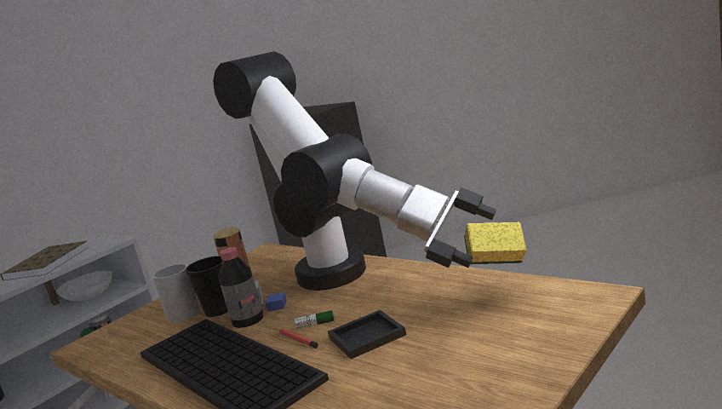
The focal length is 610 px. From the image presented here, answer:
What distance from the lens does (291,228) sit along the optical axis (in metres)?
1.17

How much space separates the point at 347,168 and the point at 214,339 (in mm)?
364

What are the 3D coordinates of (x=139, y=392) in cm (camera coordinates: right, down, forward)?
(-34.1, 28.9, 94.0)

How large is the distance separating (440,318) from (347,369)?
0.18 metres

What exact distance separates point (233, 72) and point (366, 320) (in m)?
0.51

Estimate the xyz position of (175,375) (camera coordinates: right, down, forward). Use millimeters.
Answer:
(-286, 263, 942)

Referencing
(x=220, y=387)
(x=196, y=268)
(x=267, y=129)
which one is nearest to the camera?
(x=220, y=387)

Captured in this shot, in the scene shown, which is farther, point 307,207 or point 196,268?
point 196,268

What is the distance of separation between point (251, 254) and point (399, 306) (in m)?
0.54

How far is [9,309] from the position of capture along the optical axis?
195.9 centimetres

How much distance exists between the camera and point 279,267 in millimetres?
1338

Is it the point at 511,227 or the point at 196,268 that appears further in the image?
the point at 196,268

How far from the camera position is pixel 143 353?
1.04 metres

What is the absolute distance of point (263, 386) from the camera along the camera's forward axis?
850 mm

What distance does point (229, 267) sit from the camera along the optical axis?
1064mm

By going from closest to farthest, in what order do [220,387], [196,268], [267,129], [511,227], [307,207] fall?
1. [220,387]
2. [511,227]
3. [307,207]
4. [267,129]
5. [196,268]

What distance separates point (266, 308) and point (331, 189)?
28.6 centimetres

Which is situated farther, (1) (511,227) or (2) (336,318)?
(2) (336,318)

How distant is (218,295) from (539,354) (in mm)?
604

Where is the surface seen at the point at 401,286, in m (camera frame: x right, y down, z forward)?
(0.074, 0.150, 1.114)

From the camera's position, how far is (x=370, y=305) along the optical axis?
106.5 centimetres

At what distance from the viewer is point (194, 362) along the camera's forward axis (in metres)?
0.96

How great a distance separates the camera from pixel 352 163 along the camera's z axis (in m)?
1.01
